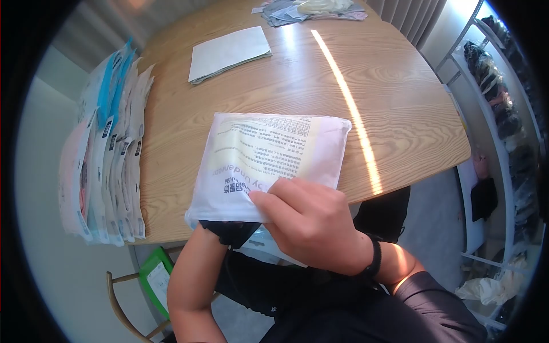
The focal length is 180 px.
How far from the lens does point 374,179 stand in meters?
0.314

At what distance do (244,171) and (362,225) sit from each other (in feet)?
2.131

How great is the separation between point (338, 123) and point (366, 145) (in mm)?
86

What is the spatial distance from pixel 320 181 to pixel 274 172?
0.070 meters

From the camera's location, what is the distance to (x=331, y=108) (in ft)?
1.135

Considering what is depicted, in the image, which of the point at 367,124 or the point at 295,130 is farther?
the point at 367,124

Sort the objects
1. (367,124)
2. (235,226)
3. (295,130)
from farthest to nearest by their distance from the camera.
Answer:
1. (367,124)
2. (295,130)
3. (235,226)

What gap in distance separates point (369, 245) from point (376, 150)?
214 millimetres

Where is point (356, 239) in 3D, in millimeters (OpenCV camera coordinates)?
(79, 67, 172)

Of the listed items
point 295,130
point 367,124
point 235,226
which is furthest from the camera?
point 367,124

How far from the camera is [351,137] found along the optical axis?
33.1 centimetres

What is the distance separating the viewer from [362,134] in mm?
329

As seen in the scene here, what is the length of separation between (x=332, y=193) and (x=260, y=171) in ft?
0.331

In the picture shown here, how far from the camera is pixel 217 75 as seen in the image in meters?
0.401

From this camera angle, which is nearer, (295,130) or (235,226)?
(235,226)

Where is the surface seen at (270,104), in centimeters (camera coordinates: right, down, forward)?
(-2.8, -16.1, 36.3)

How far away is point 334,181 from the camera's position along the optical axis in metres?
0.263

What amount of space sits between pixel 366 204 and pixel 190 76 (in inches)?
30.80

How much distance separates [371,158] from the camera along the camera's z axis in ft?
1.053

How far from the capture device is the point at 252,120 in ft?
0.880

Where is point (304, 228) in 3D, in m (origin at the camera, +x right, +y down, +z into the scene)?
(0.017, 0.041, 0.139)

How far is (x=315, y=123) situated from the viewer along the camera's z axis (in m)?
0.275
